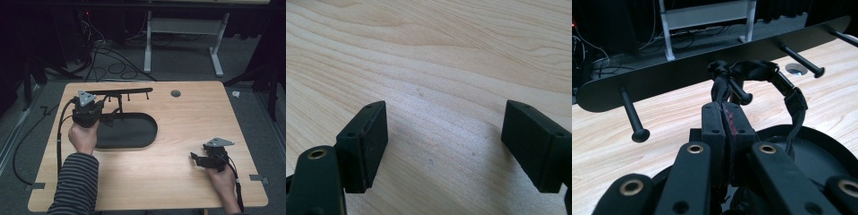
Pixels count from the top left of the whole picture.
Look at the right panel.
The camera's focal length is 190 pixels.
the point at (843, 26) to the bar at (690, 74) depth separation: 2.6 inches
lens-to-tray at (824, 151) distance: 12.0 inches
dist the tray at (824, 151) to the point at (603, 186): 12.9 inches
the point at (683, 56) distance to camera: 64.2 inches
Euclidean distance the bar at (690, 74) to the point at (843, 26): 6.6 inches
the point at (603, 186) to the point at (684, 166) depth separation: 7.8 inches
